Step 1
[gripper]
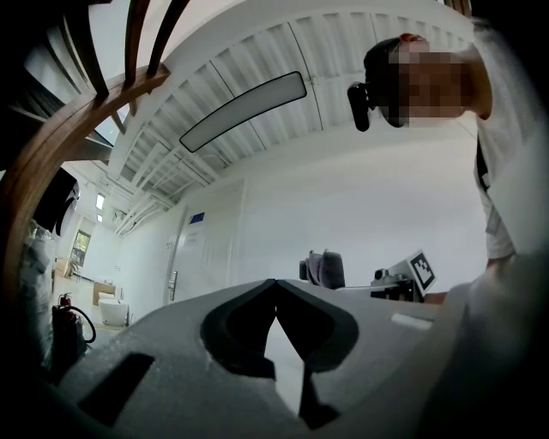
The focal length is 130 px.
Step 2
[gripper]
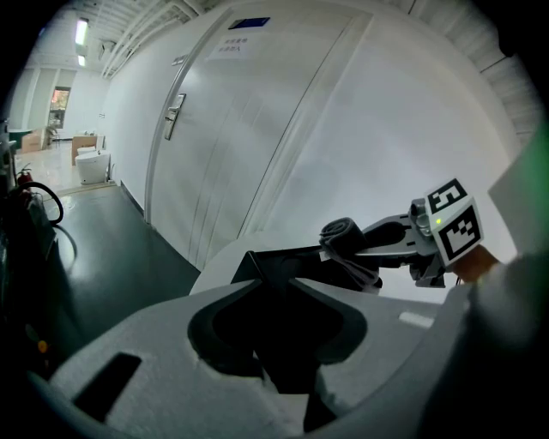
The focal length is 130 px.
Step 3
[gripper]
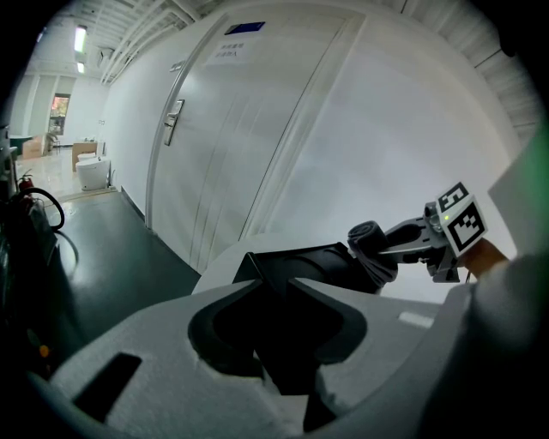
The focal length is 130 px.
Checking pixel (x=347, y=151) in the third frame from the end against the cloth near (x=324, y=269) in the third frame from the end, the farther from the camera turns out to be pixel (x=347, y=151) in the third frame from the end.
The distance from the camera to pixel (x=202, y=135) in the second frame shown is 60.0 centimeters.
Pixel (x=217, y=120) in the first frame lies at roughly 91.1 centimeters from the camera.
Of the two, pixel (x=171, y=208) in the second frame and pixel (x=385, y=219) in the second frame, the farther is pixel (x=171, y=208) in the second frame.
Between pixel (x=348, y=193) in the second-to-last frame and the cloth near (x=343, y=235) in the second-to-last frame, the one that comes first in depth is the cloth near (x=343, y=235) in the second-to-last frame.
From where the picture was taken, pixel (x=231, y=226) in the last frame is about 68.5 centimeters away.
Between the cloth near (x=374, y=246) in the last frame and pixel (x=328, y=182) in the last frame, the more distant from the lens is pixel (x=328, y=182) in the last frame.
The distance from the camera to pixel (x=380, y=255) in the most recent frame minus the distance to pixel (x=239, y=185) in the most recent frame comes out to -42.7 centimeters.
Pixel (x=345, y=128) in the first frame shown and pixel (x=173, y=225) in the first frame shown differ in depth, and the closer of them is pixel (x=345, y=128) in the first frame shown.
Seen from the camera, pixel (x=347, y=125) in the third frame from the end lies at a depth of 118.6 centimeters.
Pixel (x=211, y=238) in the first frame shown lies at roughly 120.9 centimeters from the camera.
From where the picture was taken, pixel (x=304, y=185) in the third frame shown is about 52.3 centimeters away.
